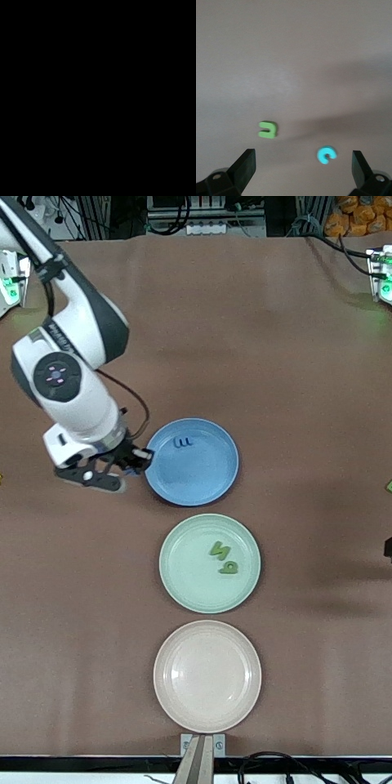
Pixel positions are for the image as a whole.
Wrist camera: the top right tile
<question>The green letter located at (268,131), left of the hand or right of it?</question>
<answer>left</answer>
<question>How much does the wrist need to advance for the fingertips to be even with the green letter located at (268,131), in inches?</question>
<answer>3.4</answer>
